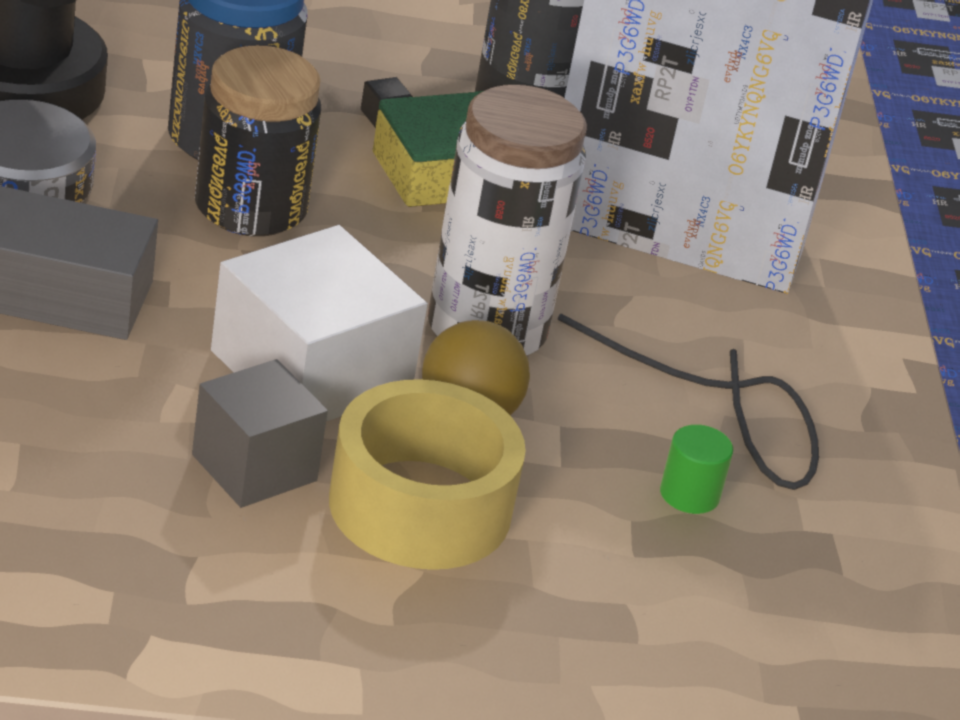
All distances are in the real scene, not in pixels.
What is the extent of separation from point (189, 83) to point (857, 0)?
410mm

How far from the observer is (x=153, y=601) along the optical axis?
1278 millimetres

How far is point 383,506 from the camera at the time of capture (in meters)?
1.309

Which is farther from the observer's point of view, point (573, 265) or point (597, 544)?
point (573, 265)

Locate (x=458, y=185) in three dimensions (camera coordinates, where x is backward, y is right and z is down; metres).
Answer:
(-1.423, -0.012, -0.097)

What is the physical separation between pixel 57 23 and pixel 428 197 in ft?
0.831

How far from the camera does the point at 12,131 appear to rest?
5.016 feet

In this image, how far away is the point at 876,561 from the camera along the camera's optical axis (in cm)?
138.8

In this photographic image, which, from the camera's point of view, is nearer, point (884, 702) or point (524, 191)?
point (884, 702)

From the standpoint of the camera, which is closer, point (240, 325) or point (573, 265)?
point (240, 325)

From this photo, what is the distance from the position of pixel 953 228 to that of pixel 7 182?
5.482ft

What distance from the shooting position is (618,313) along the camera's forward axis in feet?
5.039

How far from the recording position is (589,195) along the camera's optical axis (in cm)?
157.9

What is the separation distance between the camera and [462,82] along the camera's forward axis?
172.1 cm

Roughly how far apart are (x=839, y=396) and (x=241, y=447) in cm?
38.1

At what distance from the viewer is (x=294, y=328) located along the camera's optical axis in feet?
4.495

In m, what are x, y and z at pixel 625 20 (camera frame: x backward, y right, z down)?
(-1.504, 0.086, -0.200)
